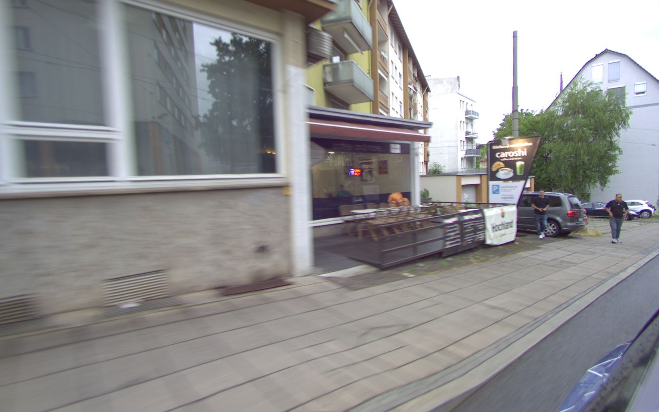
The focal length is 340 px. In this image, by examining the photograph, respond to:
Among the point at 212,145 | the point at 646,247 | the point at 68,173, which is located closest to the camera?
the point at 68,173

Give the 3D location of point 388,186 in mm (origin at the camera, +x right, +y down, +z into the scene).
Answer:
(2446, -586, 13139)

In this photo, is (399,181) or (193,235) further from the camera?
(399,181)

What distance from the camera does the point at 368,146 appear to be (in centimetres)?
1071

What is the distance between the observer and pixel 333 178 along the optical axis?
1528 cm

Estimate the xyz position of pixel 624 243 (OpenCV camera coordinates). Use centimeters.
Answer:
(1034, 138, 1177)

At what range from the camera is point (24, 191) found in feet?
12.1

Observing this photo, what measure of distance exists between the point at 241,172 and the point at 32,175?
8.62 ft

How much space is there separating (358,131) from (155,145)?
17.0 ft

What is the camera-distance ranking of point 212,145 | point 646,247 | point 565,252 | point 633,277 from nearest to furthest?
point 212,145 < point 633,277 < point 565,252 < point 646,247

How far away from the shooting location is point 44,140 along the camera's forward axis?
12.4 feet

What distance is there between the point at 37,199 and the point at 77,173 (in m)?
0.64

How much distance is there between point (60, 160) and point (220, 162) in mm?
1997

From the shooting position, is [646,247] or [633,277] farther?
[646,247]

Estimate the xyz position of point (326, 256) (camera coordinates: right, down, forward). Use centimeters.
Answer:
(3, 112, 721)

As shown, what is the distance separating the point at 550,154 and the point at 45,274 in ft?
142

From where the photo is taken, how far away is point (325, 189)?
50.7ft

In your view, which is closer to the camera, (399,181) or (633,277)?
(633,277)

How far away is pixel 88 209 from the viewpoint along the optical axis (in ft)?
12.9

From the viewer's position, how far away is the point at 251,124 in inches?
258

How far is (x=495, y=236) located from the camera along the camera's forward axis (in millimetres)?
8962

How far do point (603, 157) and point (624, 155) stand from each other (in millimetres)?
5470

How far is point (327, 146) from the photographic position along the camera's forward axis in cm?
969
